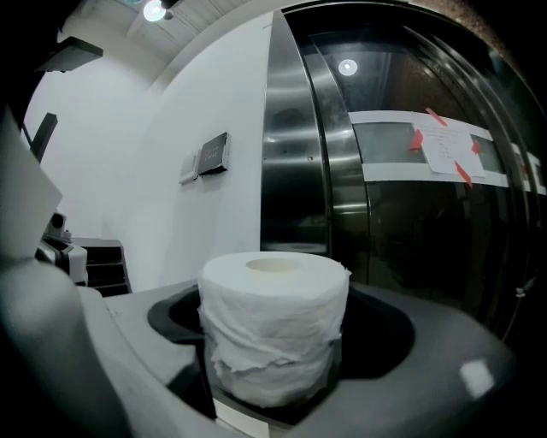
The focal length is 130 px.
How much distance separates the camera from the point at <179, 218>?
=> approx. 12.0 in
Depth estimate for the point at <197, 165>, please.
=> approx. 11.0 in
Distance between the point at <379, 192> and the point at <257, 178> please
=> approx. 12.0 in
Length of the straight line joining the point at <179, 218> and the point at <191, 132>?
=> approx. 11.3 in
